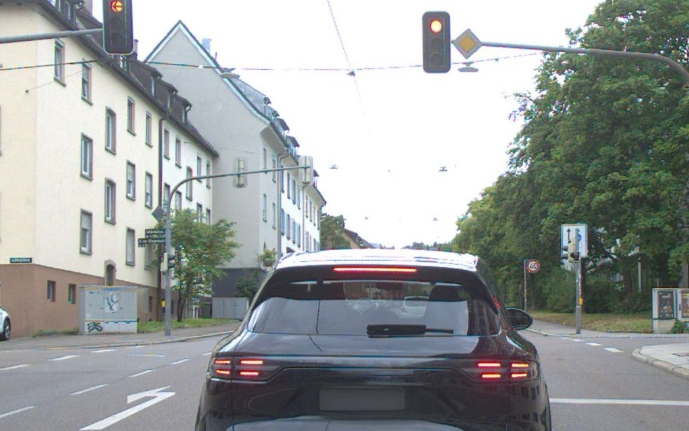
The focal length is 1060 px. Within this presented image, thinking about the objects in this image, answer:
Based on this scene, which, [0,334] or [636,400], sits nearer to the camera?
[636,400]

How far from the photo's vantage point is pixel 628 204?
40928mm

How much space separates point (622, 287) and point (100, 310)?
26677 mm

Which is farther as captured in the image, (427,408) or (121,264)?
(121,264)

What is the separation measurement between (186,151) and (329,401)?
58.0 metres

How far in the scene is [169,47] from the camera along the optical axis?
2783 inches

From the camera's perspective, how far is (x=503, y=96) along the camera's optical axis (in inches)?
2188

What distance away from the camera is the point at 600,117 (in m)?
42.0

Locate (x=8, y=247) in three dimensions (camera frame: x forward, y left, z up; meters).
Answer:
(38.18, 11.56, -1.07)

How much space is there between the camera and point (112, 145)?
157ft

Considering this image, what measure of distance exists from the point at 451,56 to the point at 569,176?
84.4 ft

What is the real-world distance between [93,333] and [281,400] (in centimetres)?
3454

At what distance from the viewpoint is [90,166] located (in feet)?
146

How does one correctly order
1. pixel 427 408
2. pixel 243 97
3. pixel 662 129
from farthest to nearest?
pixel 243 97, pixel 662 129, pixel 427 408

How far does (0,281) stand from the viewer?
125 feet

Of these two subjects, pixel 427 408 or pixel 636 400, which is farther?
pixel 636 400

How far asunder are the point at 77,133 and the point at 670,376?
100 feet

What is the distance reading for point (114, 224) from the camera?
4722cm

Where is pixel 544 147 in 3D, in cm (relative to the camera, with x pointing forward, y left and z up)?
(5103, -965, 317)

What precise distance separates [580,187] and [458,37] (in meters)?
25.5

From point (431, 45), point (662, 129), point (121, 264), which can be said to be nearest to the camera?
point (431, 45)

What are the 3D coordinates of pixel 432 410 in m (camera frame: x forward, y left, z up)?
(5.18, -0.43, -0.91)

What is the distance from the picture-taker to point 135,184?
5108 cm
